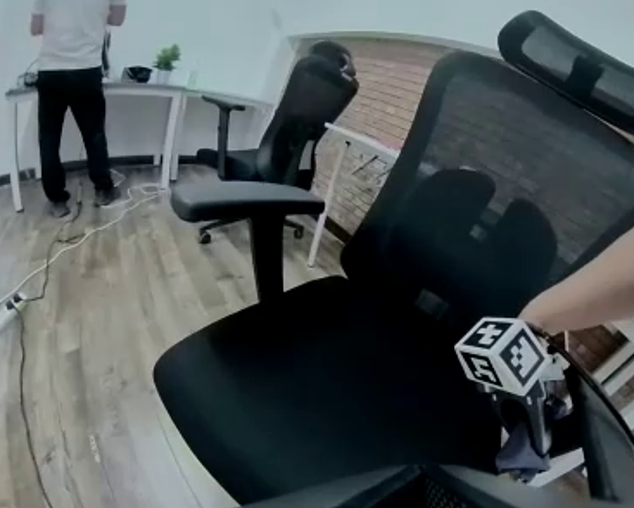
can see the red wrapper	no
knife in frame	no
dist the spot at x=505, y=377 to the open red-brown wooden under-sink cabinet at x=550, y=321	not found
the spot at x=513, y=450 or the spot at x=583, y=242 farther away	the spot at x=583, y=242
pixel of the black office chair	x=334, y=377
